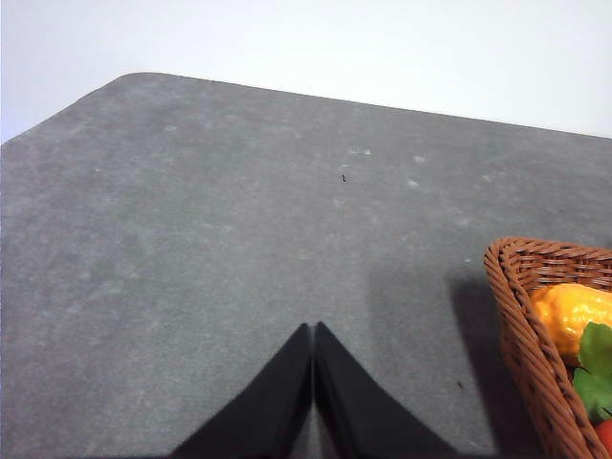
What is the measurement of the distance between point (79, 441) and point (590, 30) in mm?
781

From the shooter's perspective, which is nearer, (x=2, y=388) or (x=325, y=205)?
(x=2, y=388)

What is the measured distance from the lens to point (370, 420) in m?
0.08

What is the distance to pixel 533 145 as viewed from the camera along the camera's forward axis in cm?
65.0

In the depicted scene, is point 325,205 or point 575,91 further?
point 575,91

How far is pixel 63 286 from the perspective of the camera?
288mm

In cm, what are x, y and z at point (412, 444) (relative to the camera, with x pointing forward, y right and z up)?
(7.0, 1.5, -3.5)

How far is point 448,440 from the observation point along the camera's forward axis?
232 mm

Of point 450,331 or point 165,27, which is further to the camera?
point 165,27

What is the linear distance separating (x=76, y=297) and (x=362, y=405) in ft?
0.85

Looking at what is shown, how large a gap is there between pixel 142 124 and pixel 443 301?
407 millimetres

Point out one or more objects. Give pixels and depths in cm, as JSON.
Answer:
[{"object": "yellow corn cob", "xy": [573, 316], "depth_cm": 24.1}, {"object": "woven wicker basket", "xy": [531, 326], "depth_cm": 21.8}]

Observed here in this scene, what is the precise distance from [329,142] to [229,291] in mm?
307

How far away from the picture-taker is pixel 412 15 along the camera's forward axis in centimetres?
64.6

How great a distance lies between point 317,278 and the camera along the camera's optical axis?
33.0cm

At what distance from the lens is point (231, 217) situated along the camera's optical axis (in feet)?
1.26

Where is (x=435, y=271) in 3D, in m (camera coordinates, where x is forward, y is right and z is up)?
(0.357, 0.096, -0.035)

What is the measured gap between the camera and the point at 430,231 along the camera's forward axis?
1.340 feet
